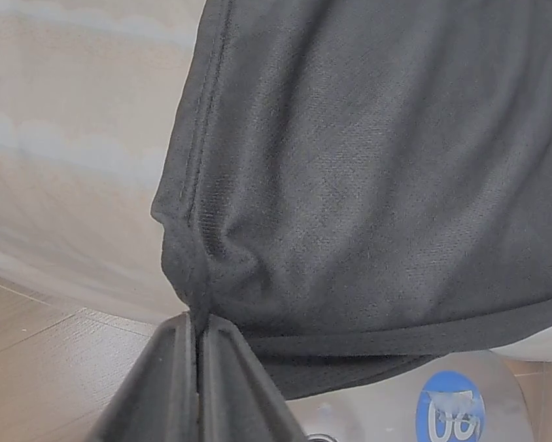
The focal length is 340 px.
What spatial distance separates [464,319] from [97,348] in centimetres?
47.3

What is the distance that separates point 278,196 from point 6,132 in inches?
4.86

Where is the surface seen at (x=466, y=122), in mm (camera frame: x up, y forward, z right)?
(49, 174, 107)

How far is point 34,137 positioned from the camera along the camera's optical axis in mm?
119

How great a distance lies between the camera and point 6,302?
1.347 ft

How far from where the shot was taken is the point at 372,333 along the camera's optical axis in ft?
0.47

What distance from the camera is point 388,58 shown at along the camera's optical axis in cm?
17.7

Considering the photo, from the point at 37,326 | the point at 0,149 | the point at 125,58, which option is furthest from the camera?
the point at 37,326

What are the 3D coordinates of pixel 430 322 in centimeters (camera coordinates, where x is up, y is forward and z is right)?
(-4.7, 15.2, 7.0)

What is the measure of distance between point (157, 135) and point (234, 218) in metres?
0.05

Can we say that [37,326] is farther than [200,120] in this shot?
Yes

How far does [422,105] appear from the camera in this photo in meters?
0.17

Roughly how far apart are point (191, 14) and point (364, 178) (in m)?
0.13

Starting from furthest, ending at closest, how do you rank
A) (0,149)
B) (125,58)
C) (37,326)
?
(37,326) → (125,58) → (0,149)

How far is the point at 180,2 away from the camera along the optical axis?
6.30 inches

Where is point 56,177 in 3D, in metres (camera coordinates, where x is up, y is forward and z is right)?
(0.016, 0.125, -0.094)

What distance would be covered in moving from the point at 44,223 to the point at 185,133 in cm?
8.3

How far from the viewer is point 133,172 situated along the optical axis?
13.2cm

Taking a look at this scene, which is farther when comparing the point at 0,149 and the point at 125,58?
the point at 125,58

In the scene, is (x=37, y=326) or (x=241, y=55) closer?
(x=241, y=55)

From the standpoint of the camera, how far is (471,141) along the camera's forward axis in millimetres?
170

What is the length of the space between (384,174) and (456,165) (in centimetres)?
4.5

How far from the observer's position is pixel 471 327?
15.9cm
